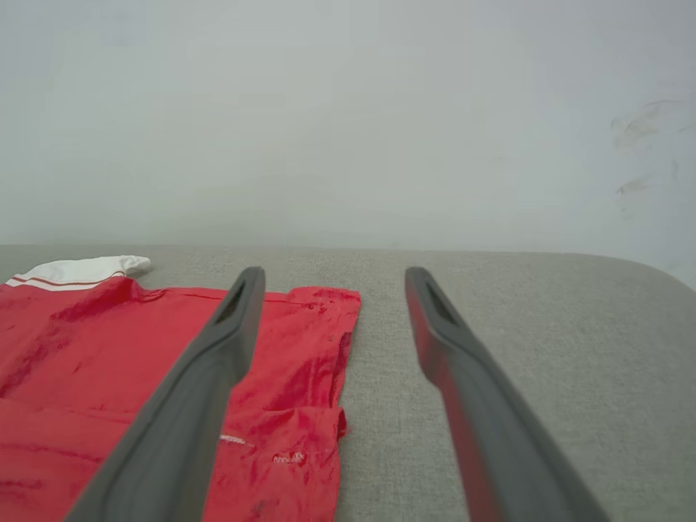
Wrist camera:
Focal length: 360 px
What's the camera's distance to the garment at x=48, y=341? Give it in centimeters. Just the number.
29.2
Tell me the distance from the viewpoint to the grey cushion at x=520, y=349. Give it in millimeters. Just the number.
294
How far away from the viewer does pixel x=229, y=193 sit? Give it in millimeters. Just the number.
605
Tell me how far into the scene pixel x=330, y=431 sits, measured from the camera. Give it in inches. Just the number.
8.7
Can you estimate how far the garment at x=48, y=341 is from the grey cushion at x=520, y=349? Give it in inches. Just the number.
15.7
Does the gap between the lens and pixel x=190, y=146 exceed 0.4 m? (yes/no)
Yes
